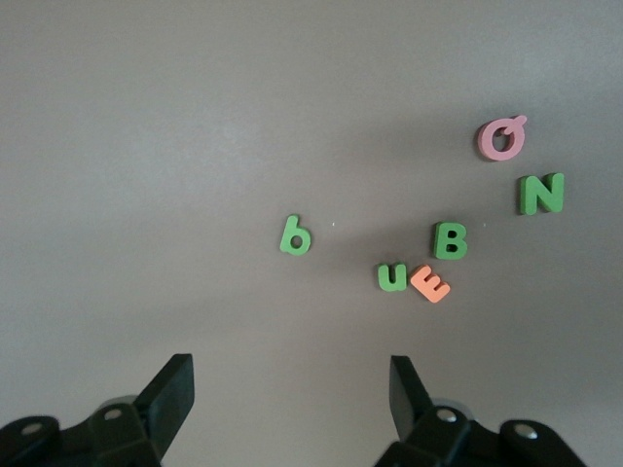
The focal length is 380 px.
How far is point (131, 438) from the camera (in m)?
0.094
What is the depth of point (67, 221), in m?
0.337
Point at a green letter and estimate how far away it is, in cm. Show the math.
Pixel: (451, 247)
Edge pixels: (450, 222), (450, 259)
Size in the image = 259 − 222 = 37 px
Actual size ≈ 3.1 cm
Distance = focal length × actual size ÷ size in the image = 380 × 3.1 ÷ 37 = 31.8 cm
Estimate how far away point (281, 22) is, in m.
0.289
